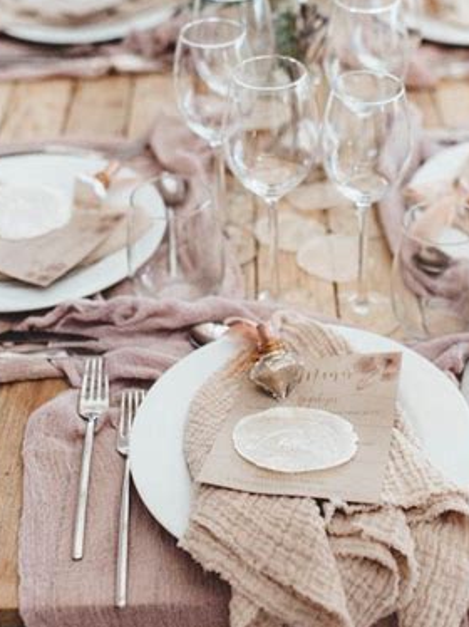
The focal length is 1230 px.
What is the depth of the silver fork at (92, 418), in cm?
112.4
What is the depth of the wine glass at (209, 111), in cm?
142.2
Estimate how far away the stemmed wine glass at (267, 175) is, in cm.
127.5
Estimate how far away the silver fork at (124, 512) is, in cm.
104.7
